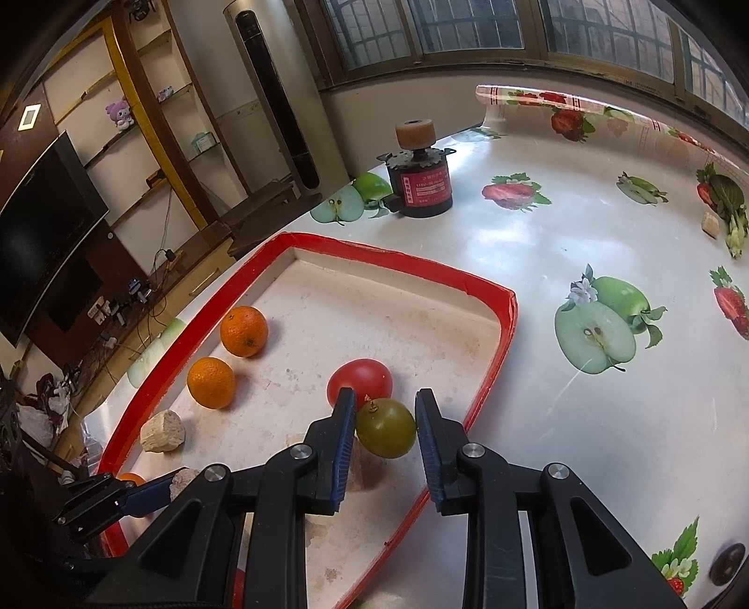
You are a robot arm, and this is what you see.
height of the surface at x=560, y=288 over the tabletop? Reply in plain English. The surface at x=560, y=288 is 0.0 centimeters above the tabletop.
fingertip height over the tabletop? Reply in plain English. The fingertips are 2.4 centimeters off the tabletop.
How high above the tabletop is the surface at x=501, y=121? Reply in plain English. Relative to the tabletop, the height of the surface at x=501, y=121 is 2.3 centimeters.
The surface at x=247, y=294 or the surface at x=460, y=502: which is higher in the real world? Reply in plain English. Of the surface at x=247, y=294 and the surface at x=460, y=502, the surface at x=460, y=502 is higher.
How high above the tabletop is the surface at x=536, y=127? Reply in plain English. Relative to the tabletop, the height of the surface at x=536, y=127 is 2.1 centimeters.
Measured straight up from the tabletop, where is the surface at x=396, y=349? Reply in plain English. The surface at x=396, y=349 is 0.0 centimeters above the tabletop.
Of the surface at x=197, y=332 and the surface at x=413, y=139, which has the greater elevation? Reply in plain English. The one that's higher is the surface at x=413, y=139.
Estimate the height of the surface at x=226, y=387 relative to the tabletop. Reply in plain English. Measured up from the tabletop, the surface at x=226, y=387 is at 2.1 centimeters.
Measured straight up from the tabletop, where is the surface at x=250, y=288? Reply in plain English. The surface at x=250, y=288 is 1.7 centimeters above the tabletop.
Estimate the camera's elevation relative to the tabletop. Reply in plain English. The lens's height over the tabletop is 14.5 centimeters.
